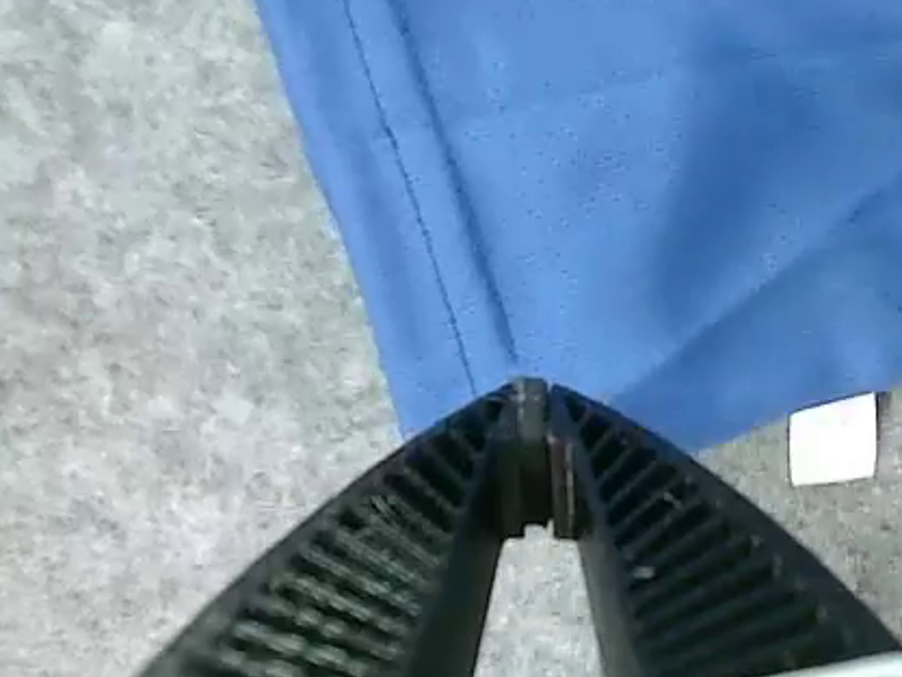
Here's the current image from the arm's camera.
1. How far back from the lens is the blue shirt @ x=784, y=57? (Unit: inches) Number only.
6.0
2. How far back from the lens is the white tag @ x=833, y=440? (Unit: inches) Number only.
6.5
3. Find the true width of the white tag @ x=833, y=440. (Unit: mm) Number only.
15
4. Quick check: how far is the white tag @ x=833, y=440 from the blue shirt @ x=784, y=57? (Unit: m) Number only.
0.064
